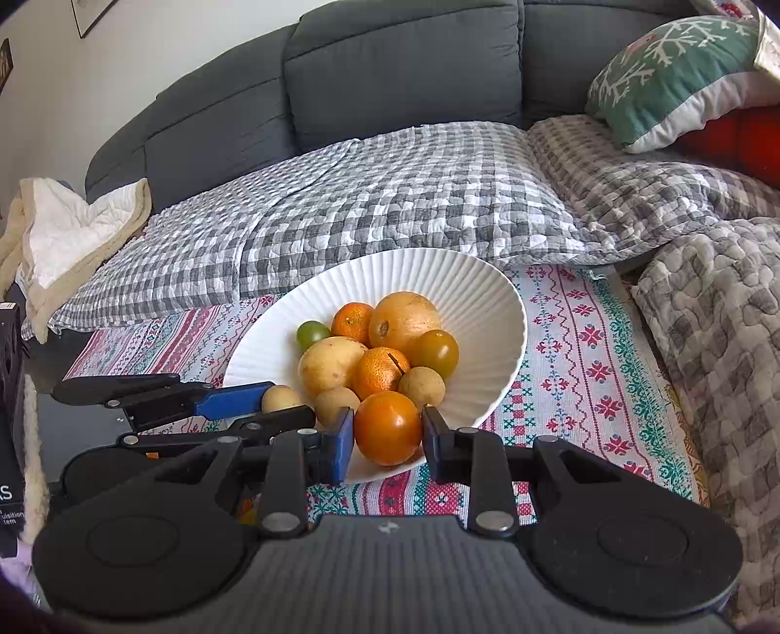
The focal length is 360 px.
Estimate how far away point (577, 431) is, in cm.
18.0
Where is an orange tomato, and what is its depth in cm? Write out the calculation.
Pixel: (388, 425)
Opposite edges: (388, 391), (388, 466)
Size in pixels = 466 − 391 = 75 px
Physical size ≈ 3.0 cm
Depth = focal length × physical size ÷ size in pixels = 360 × 3.0 ÷ 75 = 14.4 cm
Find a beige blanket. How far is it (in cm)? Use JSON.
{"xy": [87, 234], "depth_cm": 93.6}
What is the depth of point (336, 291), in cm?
31.2
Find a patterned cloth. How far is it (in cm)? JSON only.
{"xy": [472, 188], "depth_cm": 34.7}
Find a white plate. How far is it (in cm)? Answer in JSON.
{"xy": [480, 307], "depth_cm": 24.3}
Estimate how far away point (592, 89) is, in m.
0.388
